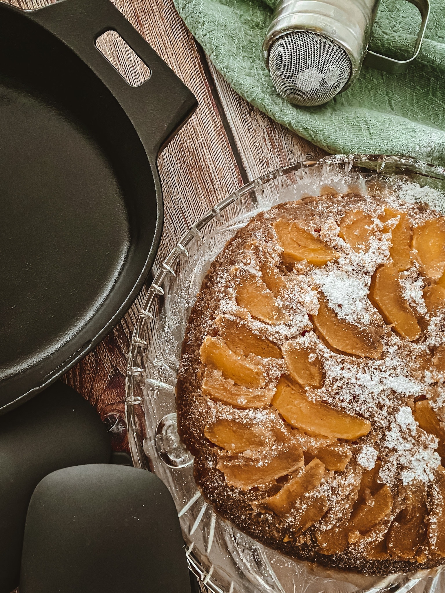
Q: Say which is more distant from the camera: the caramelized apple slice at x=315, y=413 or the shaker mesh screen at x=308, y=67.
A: the shaker mesh screen
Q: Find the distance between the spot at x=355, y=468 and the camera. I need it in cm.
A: 42.4 cm
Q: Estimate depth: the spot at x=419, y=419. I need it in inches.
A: 17.1 in
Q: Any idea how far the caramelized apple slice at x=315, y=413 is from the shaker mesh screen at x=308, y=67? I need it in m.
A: 0.268 m
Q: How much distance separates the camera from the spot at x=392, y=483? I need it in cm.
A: 42.6 cm
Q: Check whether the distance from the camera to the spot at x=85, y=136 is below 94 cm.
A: yes
